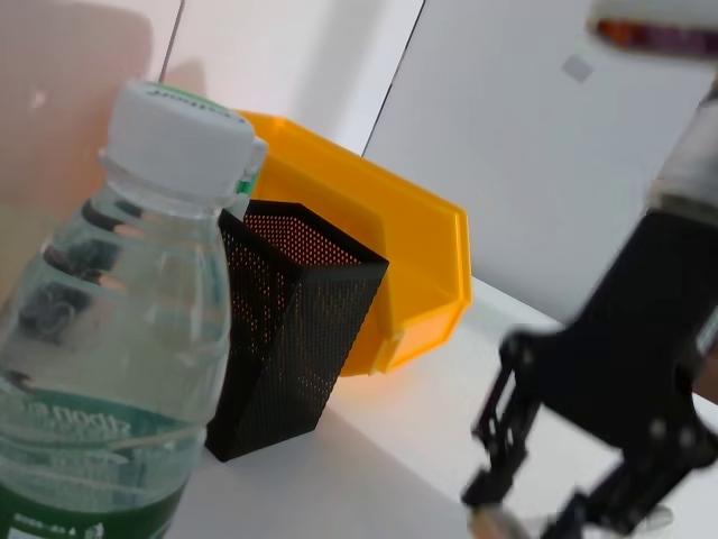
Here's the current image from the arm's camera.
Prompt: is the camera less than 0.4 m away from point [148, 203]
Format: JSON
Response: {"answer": true}

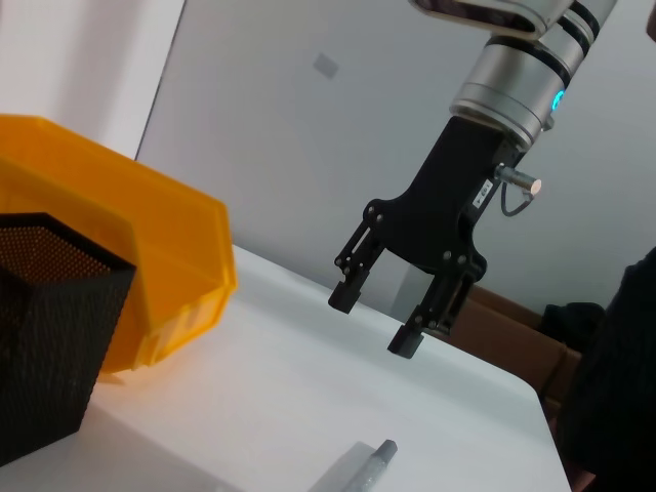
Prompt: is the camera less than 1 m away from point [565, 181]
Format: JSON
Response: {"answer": false}

